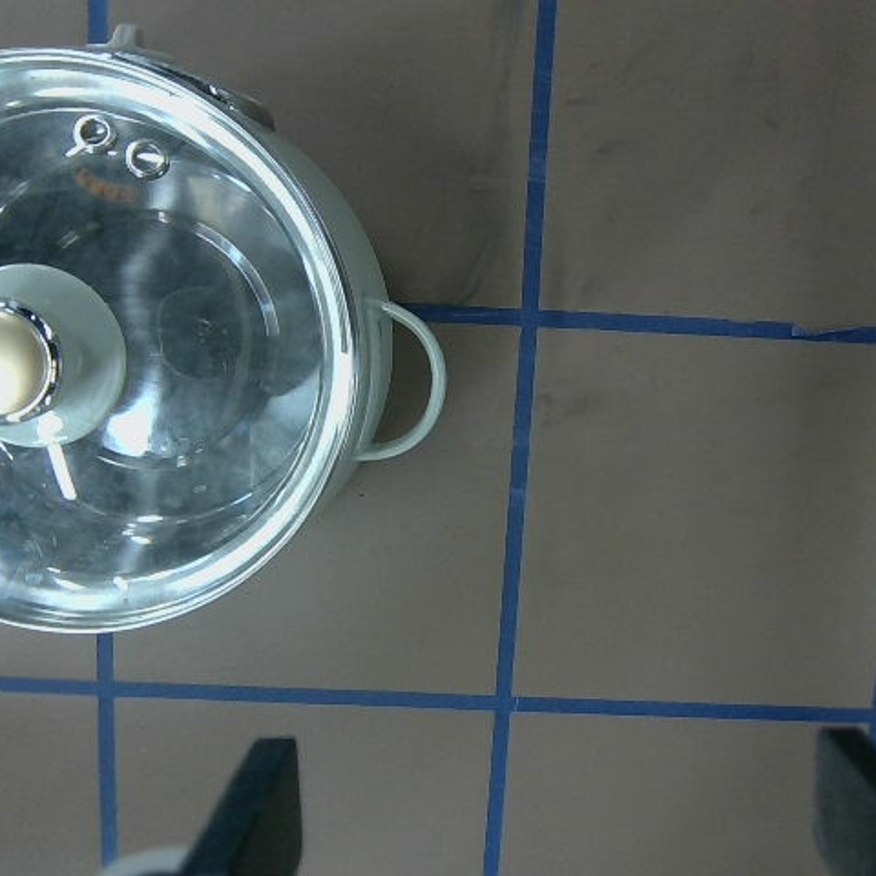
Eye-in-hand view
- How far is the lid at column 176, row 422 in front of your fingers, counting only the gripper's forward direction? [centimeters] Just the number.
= 23
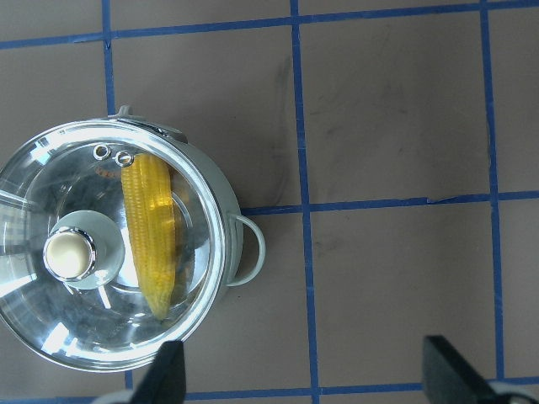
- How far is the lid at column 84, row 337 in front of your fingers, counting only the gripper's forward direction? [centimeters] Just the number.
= 23
